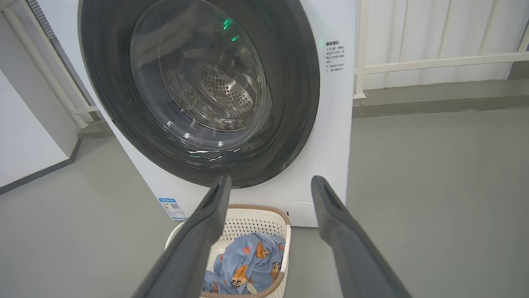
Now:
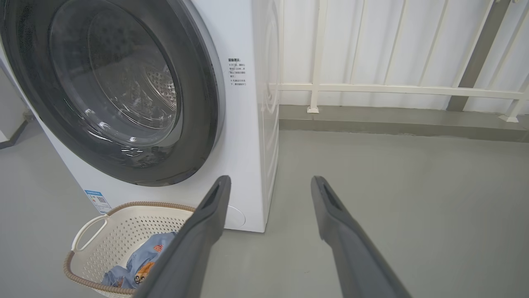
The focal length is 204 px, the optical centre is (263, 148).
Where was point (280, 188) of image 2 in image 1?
hidden
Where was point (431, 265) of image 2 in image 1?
out of view
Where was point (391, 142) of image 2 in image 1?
[453, 120]
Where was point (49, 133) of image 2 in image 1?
[127, 144]
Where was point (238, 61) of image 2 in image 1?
[337, 44]
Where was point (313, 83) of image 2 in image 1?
[358, 67]
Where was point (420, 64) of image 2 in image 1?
[477, 32]
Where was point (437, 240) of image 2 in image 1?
out of view
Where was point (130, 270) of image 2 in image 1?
[223, 275]
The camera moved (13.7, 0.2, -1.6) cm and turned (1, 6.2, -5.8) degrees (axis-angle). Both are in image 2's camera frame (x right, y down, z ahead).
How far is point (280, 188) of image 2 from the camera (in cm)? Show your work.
Same point in image 1: hidden, so can't triangulate
Depth by eye ≈ 76.3 cm
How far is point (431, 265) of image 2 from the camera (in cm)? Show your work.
Same point in image 1: out of view, so can't triangulate
Depth by eye ≈ 49.7 cm
